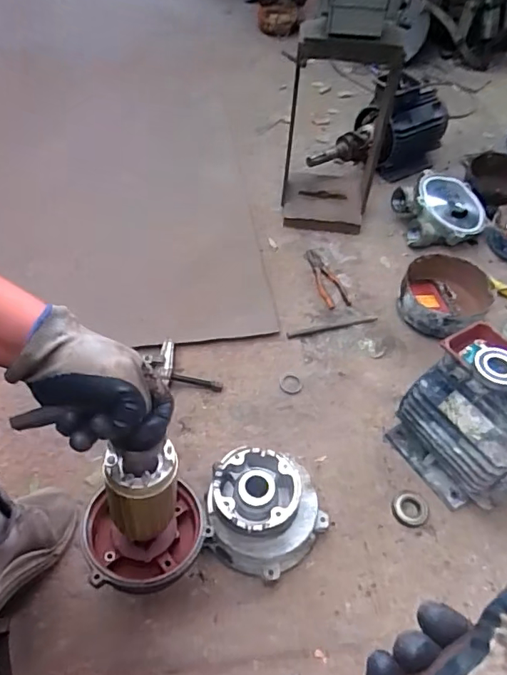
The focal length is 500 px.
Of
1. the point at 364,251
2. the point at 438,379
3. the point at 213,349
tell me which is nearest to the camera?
the point at 438,379

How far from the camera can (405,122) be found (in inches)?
53.14

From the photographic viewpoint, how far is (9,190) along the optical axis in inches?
68.87

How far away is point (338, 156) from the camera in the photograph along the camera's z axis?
1416 millimetres

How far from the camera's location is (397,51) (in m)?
1.036

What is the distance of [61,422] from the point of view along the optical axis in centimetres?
44.8

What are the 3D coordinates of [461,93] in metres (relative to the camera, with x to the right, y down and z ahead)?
(0.732, -0.860, 1.805)

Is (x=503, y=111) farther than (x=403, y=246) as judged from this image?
Yes

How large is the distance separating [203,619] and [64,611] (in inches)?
8.27

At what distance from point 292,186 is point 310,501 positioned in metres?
0.927

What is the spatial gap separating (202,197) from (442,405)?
112.2cm

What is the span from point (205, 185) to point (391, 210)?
61.4 centimetres

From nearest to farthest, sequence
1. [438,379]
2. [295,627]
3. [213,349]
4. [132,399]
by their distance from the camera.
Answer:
[132,399] < [295,627] < [438,379] < [213,349]

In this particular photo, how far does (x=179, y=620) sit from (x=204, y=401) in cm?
39.3

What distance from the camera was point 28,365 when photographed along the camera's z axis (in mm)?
426

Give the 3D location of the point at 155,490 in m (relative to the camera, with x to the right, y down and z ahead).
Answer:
(-0.108, 0.169, 0.547)

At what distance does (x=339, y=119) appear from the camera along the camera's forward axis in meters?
1.630

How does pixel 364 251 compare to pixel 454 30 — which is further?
pixel 454 30

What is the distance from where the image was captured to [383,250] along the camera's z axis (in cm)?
130.2

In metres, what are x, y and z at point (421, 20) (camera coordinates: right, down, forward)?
(0.572, -1.084, 1.753)

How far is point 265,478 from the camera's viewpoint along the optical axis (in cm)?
79.1

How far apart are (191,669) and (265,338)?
24.64 inches

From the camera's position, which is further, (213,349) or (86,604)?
(213,349)
